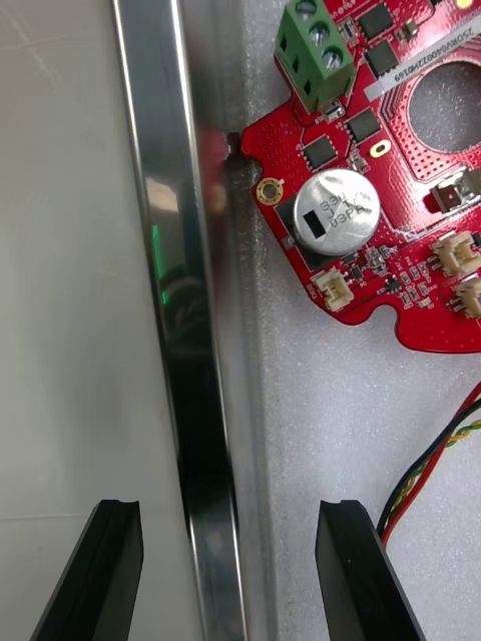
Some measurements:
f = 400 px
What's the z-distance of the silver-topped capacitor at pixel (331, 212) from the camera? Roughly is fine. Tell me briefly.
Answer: The silver-topped capacitor at pixel (331, 212) sits 7 cm from the camera.
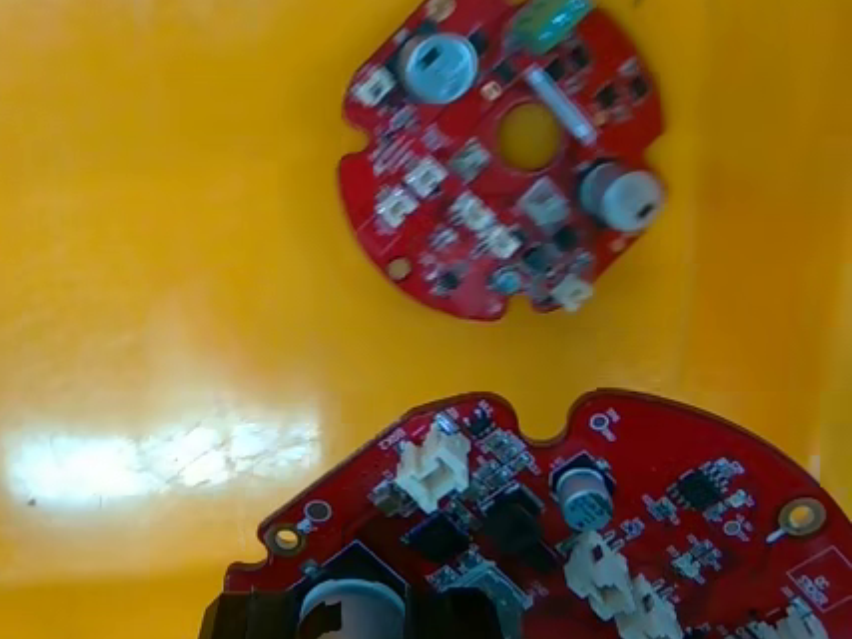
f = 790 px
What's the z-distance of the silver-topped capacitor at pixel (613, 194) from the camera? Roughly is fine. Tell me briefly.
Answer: The silver-topped capacitor at pixel (613, 194) sits 20 cm from the camera.
